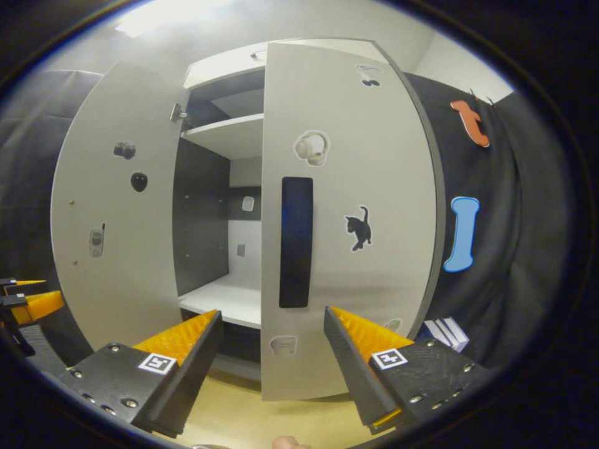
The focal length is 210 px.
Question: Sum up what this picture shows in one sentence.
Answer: A gripper with orange and black fingers is in front of a sticker-covered light cabinet with one door open.

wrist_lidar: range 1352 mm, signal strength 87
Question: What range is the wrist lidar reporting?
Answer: The wrist lidar reports a range of 1352 mm.

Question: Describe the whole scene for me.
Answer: A fisheye view shows a pale cabinet with its left door open, showing mostly empty shelves inside, and stickers on both doors. Two black and orange gripper fingers with printed markers reach in from the bottom. Dark fabric hangs on both sides, with colourful letter shapes on the right.

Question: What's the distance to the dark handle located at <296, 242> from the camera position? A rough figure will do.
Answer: About 23 centimetres.

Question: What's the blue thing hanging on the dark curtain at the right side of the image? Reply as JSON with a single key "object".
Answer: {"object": "blue letter I"}

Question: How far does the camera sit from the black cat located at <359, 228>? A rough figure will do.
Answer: About 24 centimetres.

